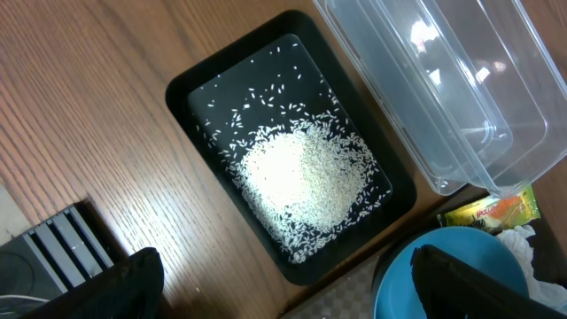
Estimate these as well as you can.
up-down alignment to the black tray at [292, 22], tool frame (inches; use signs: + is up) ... 3
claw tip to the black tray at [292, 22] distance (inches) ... 13
